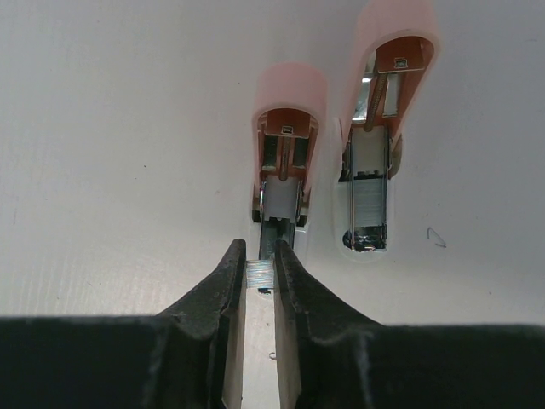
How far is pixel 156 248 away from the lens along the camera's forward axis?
0.592 ft

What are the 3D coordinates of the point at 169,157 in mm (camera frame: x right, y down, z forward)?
(-49, -22, 173)

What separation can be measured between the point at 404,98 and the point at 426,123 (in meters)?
0.05

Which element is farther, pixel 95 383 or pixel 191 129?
pixel 191 129

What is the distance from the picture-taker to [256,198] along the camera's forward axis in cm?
15.9

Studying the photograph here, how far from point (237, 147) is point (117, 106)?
59 millimetres

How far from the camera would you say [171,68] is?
6.57 inches

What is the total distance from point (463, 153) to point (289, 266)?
0.357ft

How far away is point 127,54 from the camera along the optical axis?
16.7 cm

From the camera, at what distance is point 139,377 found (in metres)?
0.03

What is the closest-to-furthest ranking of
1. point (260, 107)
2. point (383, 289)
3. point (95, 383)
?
1. point (95, 383)
2. point (260, 107)
3. point (383, 289)

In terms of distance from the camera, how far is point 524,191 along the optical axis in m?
0.17

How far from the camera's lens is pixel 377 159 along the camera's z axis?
151 mm

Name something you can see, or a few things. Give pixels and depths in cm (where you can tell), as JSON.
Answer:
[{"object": "staple strip", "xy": [259, 274], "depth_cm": 16.7}, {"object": "stapler", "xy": [288, 145]}]

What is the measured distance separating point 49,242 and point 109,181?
0.149ft

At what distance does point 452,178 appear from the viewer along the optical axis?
0.558 feet

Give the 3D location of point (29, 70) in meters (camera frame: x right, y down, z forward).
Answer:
(-0.115, -0.063, 0.169)

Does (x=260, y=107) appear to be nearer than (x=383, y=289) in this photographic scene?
Yes
